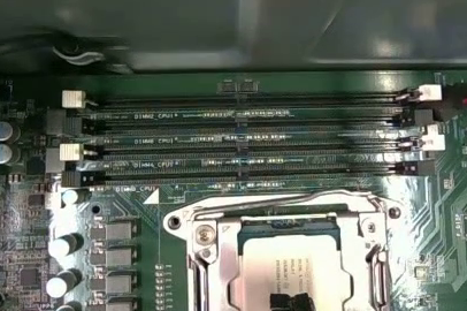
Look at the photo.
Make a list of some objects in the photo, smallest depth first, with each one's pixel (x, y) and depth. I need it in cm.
white cylindrical capacitor: [62, 283], 17.6 cm
white cylindrical capacitor: [61, 247], 17.7 cm
black memory slot: [135, 162], 19.0 cm
black memory slot: [247, 100], 19.6 cm

